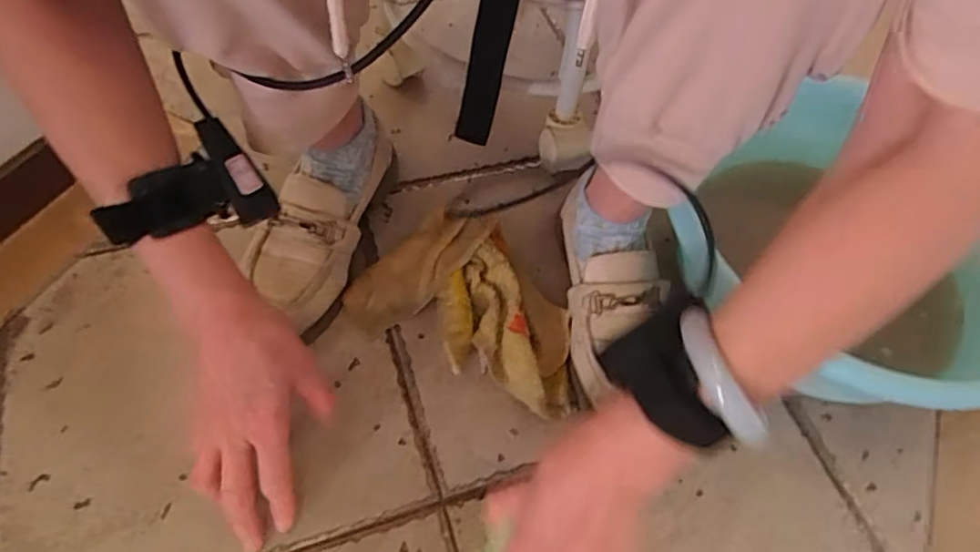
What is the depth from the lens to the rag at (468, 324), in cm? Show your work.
Opposite edges: (343, 295), (574, 407)
Actual size across the line of sight ≈ 21.9 cm
Size in pixels = √((574 − 343)² + (407 − 295)²) = 257 px
Focal length ≈ 610 px
Depth = focal length × actual size ÷ size in pixels = 610 × 21.9 ÷ 257 = 52.0 cm
